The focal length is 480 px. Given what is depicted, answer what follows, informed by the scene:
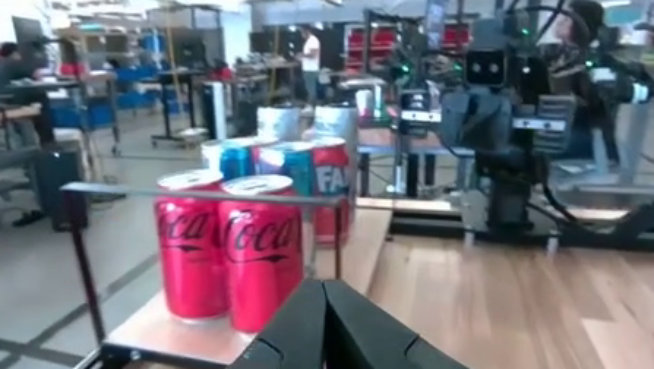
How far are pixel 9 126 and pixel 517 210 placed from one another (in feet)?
11.978

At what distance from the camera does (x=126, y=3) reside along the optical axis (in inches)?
172.00

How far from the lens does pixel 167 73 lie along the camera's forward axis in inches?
177.20

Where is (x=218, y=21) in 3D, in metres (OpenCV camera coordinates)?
(-1.009, -1.499, 4.405)

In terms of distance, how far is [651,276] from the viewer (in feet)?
1.951

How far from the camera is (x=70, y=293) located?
2288mm

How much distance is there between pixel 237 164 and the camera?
0.458m

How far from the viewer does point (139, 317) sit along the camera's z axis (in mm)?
402

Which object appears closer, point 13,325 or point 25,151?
point 13,325

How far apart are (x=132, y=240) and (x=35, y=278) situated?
2.071ft

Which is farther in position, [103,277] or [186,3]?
[186,3]

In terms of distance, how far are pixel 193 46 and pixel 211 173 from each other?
4411mm

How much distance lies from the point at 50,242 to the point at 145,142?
179.9 cm

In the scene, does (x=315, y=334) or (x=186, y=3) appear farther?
(x=186, y=3)

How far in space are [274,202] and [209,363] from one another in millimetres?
132

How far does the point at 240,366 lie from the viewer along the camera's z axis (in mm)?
63

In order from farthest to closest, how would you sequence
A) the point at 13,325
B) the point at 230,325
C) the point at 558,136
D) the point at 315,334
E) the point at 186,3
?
the point at 186,3 > the point at 13,325 > the point at 558,136 > the point at 230,325 > the point at 315,334

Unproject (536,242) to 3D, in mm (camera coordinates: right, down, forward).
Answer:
(287, 82, 680)

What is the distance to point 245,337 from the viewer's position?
0.376 metres

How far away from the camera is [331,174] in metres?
0.530

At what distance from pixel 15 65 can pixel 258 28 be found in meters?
2.052

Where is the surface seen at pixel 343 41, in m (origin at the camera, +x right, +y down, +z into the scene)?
(0.127, -1.243, 4.290)

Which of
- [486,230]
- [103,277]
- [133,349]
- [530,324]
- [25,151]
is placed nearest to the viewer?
[133,349]
